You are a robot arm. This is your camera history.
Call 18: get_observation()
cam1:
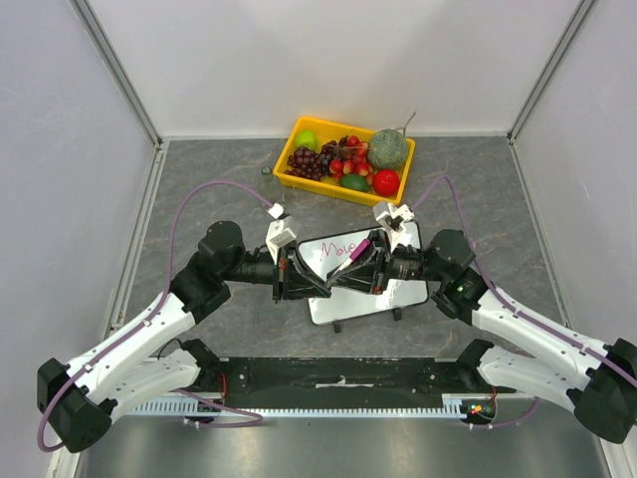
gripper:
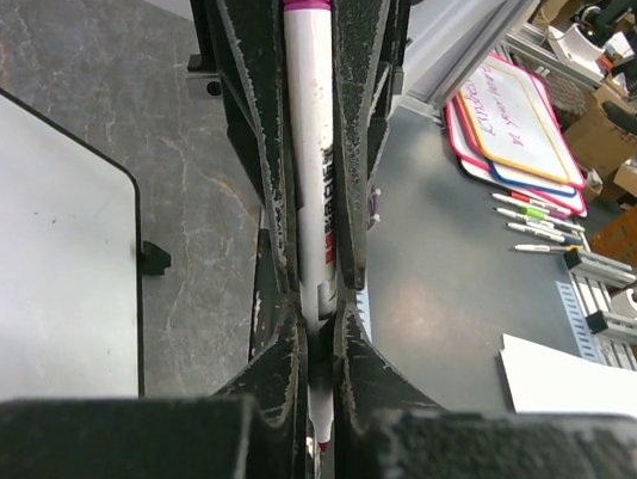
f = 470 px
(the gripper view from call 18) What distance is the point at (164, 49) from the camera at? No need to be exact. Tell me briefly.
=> About 60 centimetres.
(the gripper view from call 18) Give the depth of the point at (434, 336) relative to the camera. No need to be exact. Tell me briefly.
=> Roughly 53 centimetres from the viewpoint.
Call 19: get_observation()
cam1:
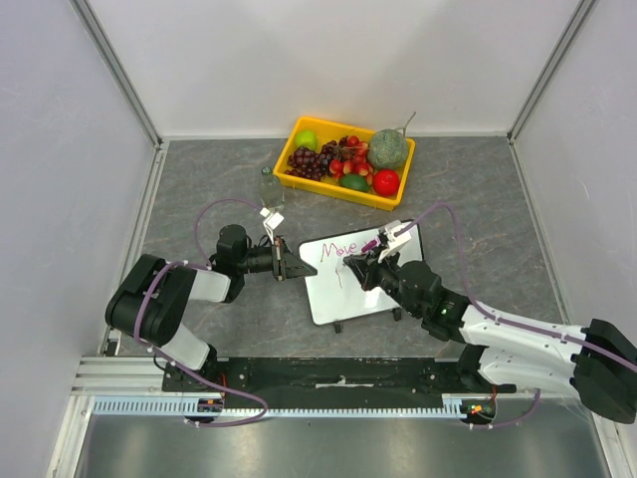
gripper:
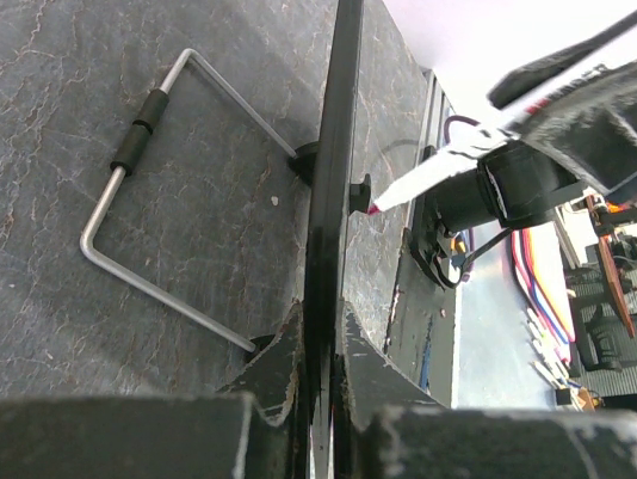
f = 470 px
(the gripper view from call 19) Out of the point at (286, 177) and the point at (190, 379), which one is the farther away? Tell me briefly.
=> I'd go with the point at (286, 177).
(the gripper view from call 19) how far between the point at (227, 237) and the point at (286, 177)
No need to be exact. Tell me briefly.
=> Roughly 8 centimetres in a straight line.
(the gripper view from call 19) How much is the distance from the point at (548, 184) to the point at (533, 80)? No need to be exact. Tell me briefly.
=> They're about 31 centimetres apart.
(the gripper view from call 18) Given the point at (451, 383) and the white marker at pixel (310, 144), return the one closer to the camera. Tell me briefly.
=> That would be the white marker at pixel (310, 144).
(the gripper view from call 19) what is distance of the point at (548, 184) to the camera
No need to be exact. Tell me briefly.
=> Roughly 44 centimetres from the viewpoint.
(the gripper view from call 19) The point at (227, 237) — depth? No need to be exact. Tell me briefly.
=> It's about 27 centimetres away.
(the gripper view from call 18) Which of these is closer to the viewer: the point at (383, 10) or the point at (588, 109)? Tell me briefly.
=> That's the point at (383, 10).
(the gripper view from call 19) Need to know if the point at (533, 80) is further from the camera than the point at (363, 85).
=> Nope
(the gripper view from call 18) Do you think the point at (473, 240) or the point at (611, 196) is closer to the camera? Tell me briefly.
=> The closer one is the point at (473, 240).
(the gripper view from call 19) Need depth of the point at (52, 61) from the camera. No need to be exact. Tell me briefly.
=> Around 21 centimetres.
